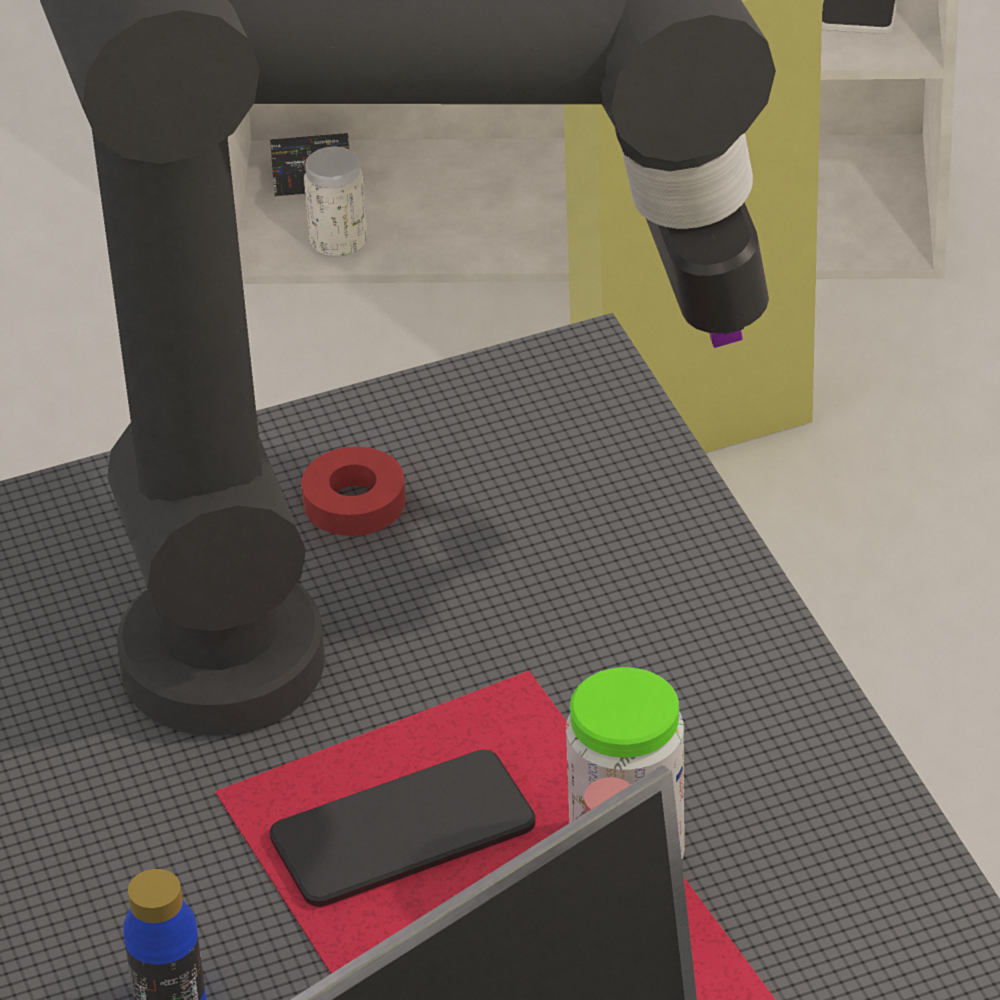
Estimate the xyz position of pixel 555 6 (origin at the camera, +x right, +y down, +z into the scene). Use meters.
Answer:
(0.032, -0.280, 2.172)

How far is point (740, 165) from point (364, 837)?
466mm

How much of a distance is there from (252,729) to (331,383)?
1.60 meters

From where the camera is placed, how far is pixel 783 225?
372.8 cm

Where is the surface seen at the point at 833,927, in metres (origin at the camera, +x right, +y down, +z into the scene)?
(0.198, 0.254, 2.276)

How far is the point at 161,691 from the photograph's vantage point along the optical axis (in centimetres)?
239.9

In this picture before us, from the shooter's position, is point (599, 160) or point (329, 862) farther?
point (599, 160)

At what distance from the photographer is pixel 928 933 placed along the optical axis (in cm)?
227.0

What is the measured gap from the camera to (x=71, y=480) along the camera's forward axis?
2.60 m

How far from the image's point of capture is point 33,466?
3.91 metres

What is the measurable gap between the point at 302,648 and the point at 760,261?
389 mm

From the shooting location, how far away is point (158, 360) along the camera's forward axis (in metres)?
2.24

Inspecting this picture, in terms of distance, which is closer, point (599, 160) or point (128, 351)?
point (128, 351)

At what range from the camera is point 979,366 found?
3.98m

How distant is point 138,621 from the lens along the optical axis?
2.44 m

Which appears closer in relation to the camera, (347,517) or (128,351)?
(128,351)

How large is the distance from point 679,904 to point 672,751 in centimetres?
14.2

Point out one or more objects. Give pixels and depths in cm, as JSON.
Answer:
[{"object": "bottle", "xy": [162, 940], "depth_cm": 218.4}]
